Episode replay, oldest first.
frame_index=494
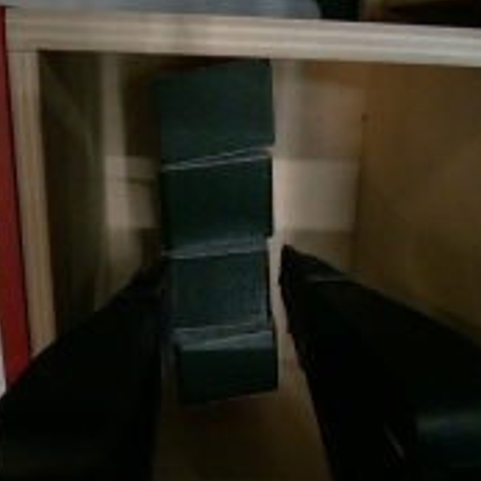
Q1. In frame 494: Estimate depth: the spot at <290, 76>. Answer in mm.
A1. 170 mm

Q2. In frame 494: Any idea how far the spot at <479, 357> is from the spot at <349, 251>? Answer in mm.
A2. 110 mm

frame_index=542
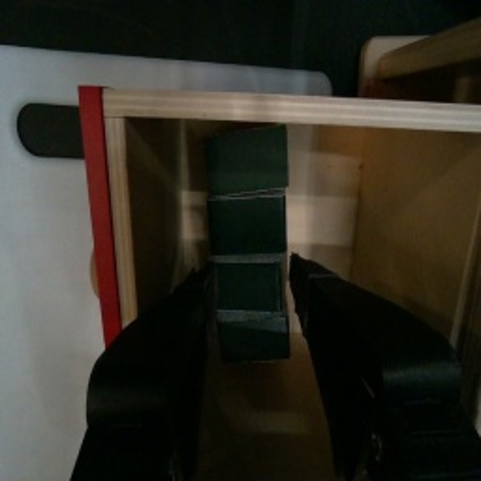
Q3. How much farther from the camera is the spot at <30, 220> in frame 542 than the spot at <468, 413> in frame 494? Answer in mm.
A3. 92 mm

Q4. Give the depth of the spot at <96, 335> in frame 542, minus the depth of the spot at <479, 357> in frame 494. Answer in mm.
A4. 103 mm

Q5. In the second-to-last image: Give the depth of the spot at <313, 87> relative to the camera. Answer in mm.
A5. 173 mm

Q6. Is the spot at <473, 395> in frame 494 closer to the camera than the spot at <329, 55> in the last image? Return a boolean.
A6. true

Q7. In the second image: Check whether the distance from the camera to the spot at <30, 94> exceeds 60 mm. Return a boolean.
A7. true

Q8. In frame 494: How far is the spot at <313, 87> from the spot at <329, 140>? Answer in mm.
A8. 18 mm

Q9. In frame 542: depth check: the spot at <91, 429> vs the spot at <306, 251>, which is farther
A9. the spot at <306, 251>

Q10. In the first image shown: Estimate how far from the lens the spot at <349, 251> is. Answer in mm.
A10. 192 mm

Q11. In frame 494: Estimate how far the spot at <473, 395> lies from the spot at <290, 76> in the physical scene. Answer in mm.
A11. 117 mm

